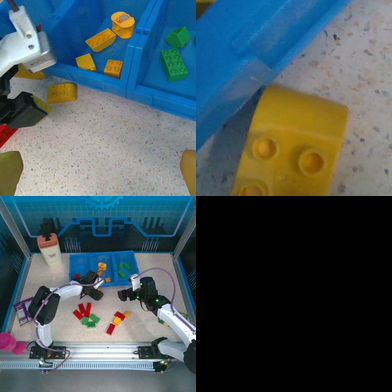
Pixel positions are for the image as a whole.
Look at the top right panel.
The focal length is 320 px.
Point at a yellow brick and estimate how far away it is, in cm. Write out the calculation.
Location: (285, 173)
Endpoints: (240, 159), (329, 185)
Span in the image = √((329 - 240)² + (185 - 159)²) = 93 px
True span ≈ 3.1 cm
Depth = focal length × true span / span in the image = 320 × 3.1 / 93 = 10.7 cm
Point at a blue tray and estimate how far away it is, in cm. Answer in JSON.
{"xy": [280, 13], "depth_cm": 7.3}
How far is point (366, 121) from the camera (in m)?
0.13
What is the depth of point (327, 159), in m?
0.11
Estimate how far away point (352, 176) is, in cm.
12.6
